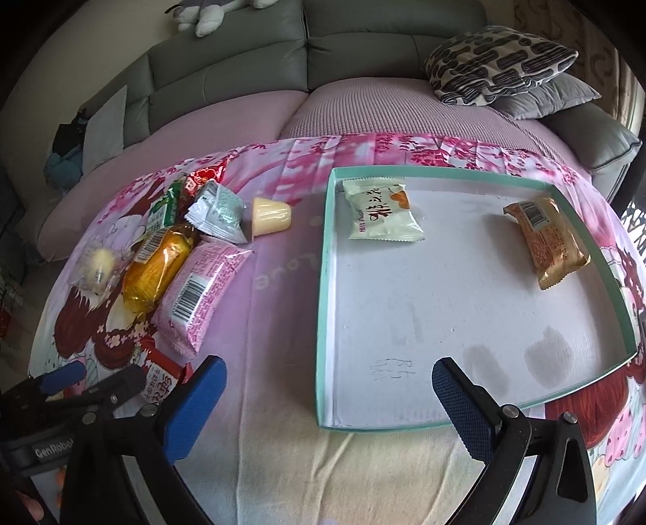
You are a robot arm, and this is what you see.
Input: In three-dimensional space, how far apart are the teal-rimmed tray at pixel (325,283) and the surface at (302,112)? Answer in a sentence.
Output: The straight-line distance between the teal-rimmed tray at pixel (325,283) and the surface at (302,112) is 49.0 centimetres.
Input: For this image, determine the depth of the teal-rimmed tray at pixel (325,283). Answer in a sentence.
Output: The teal-rimmed tray at pixel (325,283) sits 16.5 centimetres from the camera.
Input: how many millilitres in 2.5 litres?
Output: 2500 ml
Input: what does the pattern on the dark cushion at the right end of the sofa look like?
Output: It has a black and pale grey pattern with rows of oval, leaf-like shapes.
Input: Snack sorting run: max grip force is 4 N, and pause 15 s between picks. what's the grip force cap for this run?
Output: 4 N
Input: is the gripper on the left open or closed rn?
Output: It's open, with its two blue pads apart.
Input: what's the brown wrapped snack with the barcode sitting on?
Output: It's on the right side of the white tray with the teal rim.
